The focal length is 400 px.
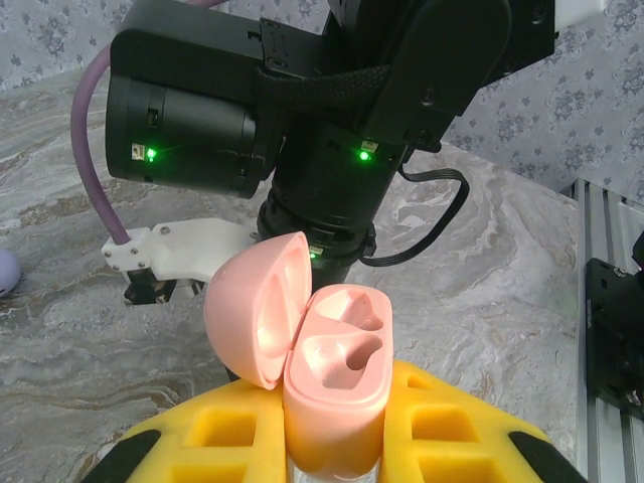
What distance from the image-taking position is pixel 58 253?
0.34 metres

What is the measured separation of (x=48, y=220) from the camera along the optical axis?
0.36 metres

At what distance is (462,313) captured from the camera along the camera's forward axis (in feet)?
1.27

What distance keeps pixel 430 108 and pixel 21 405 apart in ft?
0.99

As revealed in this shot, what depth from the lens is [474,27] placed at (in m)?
0.12

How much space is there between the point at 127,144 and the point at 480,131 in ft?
2.12

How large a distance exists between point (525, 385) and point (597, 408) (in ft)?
0.22

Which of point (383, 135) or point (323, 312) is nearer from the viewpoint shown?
point (323, 312)

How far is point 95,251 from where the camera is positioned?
1.140 ft

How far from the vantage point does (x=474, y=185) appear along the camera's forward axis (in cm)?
55.5

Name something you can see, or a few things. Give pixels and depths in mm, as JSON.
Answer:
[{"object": "pink charging case", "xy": [337, 392], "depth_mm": 69}]

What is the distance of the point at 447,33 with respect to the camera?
0.389 ft

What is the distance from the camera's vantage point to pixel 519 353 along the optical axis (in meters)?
0.37

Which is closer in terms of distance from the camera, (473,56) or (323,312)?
(323,312)

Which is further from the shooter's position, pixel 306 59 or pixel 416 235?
pixel 416 235

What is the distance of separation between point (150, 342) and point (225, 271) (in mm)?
264

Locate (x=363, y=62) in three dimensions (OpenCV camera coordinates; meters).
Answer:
(0.012, -0.061, 0.133)

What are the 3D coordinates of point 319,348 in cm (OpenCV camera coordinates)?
(-0.2, 2.2, 8.0)
